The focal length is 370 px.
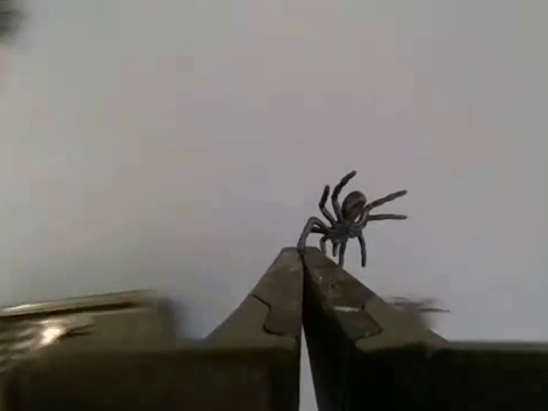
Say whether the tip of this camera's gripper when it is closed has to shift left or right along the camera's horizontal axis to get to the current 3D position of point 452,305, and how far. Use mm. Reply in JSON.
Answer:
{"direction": "right", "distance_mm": 83}

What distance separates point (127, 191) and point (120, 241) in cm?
2.9

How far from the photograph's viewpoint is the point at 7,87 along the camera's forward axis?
0.22m

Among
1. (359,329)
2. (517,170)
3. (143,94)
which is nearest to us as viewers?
(359,329)

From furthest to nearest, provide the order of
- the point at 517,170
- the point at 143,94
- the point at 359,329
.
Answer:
the point at 143,94 > the point at 517,170 > the point at 359,329

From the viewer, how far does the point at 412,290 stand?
19.2 cm

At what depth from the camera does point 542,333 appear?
0.604 feet

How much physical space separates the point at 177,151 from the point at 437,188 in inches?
5.59

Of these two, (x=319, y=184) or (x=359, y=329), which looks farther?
(x=319, y=184)

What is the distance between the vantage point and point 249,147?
0.20 meters

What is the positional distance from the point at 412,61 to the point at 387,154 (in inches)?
2.01

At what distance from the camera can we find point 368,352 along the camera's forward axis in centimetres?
5.7

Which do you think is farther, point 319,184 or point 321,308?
point 319,184

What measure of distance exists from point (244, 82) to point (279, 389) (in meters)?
0.19

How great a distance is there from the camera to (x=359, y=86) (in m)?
0.20

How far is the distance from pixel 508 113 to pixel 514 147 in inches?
0.69

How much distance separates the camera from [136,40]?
214 mm

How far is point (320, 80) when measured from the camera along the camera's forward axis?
0.659 ft

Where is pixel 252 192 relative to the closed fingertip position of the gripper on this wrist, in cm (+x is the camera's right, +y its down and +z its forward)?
(-2.0, -2.5, 9.4)

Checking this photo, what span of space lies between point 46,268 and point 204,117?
132mm

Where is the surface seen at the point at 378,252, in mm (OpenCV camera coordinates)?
(54, 25, 195)

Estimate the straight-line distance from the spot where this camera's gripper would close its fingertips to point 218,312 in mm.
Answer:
110

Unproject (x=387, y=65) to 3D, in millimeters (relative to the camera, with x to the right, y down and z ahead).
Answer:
(60, -74, 197)

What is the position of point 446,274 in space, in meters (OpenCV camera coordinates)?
(0.088, 0.035, 0.190)

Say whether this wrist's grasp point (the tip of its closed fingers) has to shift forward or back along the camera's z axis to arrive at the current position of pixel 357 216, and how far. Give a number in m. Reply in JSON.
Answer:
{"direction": "forward", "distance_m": 0.087}

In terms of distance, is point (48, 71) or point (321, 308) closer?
point (321, 308)

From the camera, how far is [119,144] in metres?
0.21
